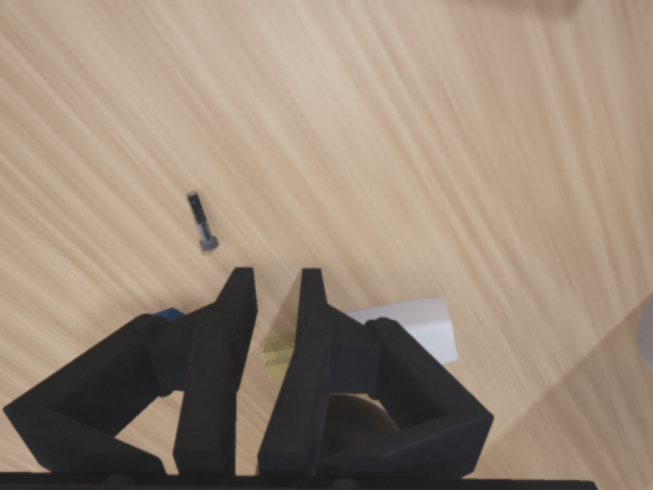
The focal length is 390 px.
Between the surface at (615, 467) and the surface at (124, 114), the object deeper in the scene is the surface at (615, 467).
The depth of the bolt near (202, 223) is 10.4 centimetres.
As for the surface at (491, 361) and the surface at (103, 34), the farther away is the surface at (491, 361).
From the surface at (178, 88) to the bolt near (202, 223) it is 3.3 centimetres.
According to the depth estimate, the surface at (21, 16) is 8.5 centimetres from the camera.
